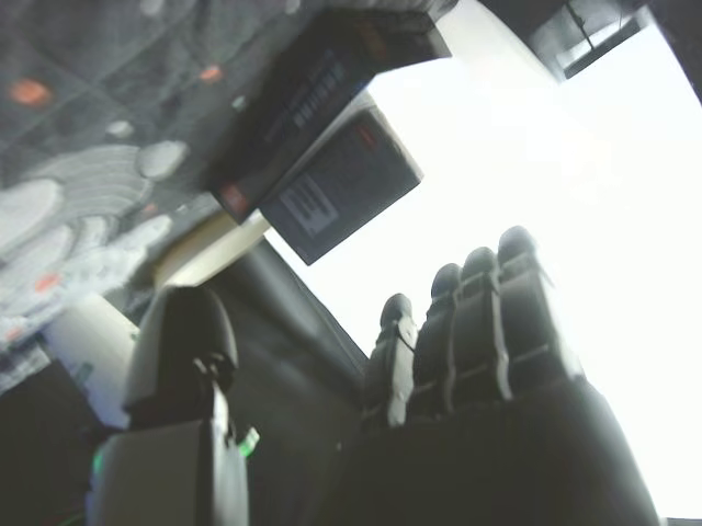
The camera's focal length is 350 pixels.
Question: I want to know how far pixel (x=362, y=65) is from the camera.
Answer: roughly 0.163 m

Question: depth from camera for pixel (x=335, y=159)
Answer: roughly 0.231 m

Question: Now find how far pixel (x=77, y=341) is from pixel (x=213, y=232).
Answer: roughly 0.139 m

Question: Estimate the camera's range to pixel (x=294, y=223).
Answer: roughly 0.255 m

Question: Assess if pixel (x=407, y=171) is at a larger distance from the camera than pixel (x=213, y=232). (Y/N)
Answer: N

